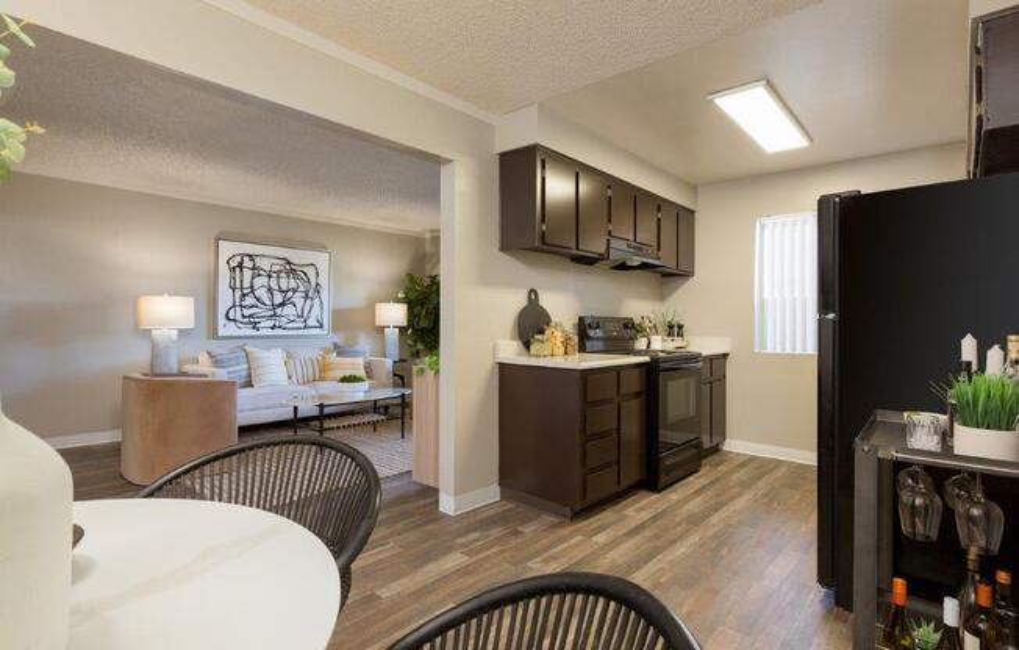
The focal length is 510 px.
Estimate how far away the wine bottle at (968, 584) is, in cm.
127.9
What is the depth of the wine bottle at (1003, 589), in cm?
125.1
